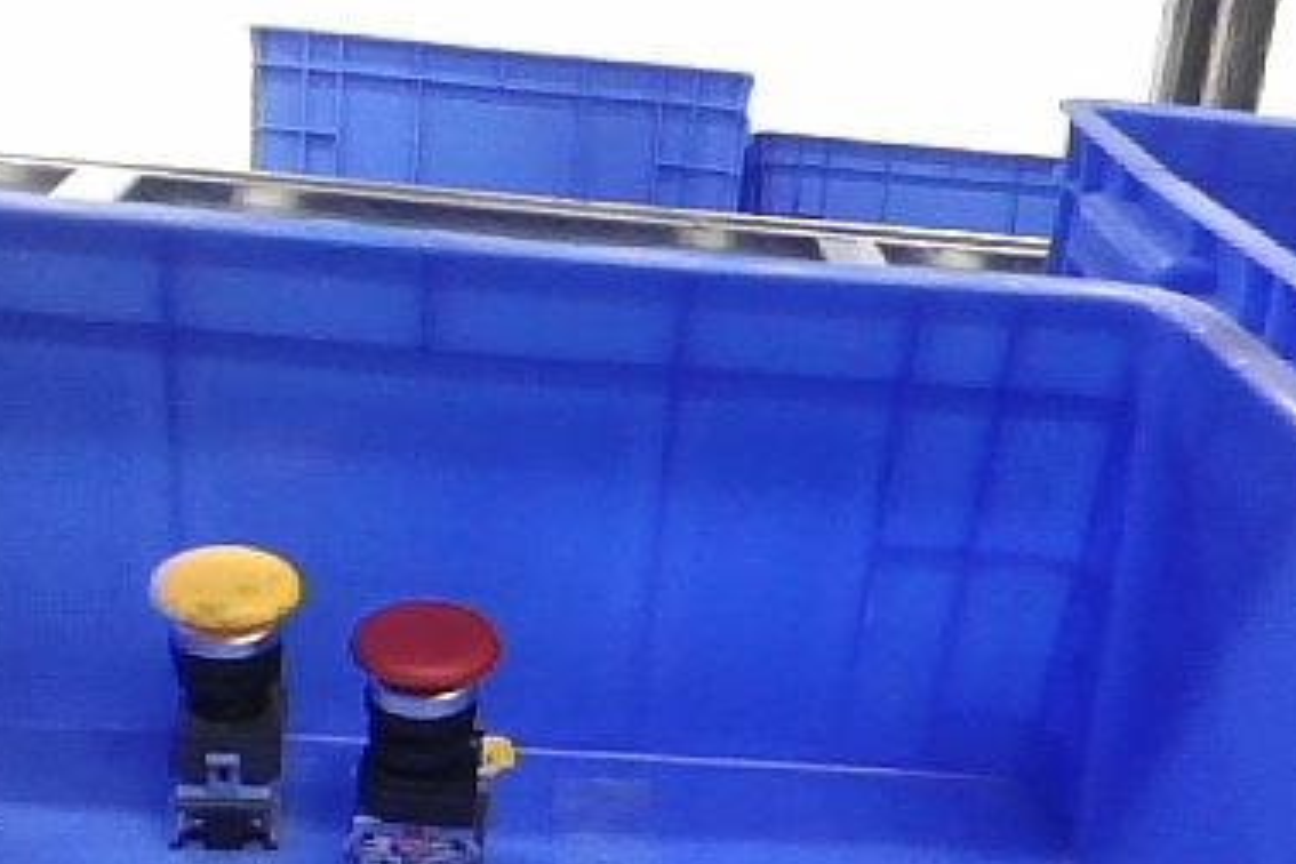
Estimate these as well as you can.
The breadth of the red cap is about 4 centimeters.
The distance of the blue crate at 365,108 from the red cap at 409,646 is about 112 centimeters.
